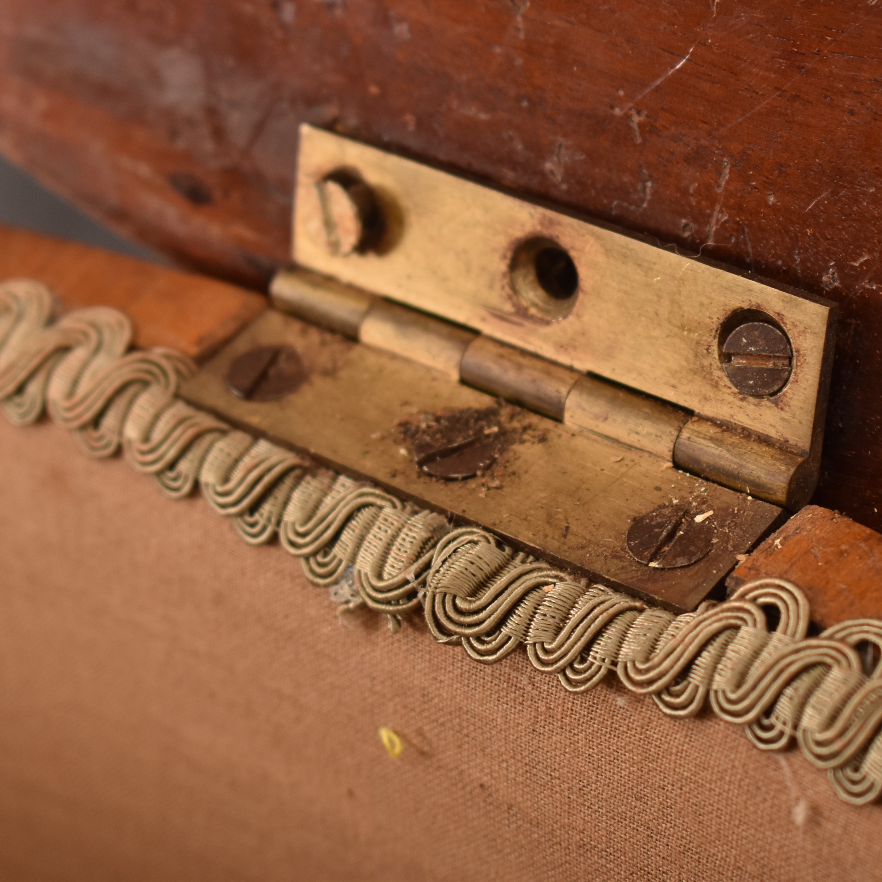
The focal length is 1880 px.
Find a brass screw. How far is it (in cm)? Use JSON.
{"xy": [349, 214], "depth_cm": 17.2}
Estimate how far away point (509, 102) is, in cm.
16.4
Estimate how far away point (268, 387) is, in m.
0.18
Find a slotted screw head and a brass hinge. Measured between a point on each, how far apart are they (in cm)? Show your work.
Slotted screw head: at (671, 536), depth ≈ 15.6 cm
Brass hinge: at (565, 358), depth ≈ 16.7 cm
Offset in the image plane ≈ 1.7 cm
Depth offset = 16.7 − 15.6 = 1.1 cm
Distance = √(offset in the image plane² + depth offset²) = √(1.7² + 1.1²) = 2.0 cm
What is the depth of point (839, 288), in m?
0.15
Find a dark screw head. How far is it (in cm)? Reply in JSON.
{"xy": [457, 443], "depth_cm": 16.7}
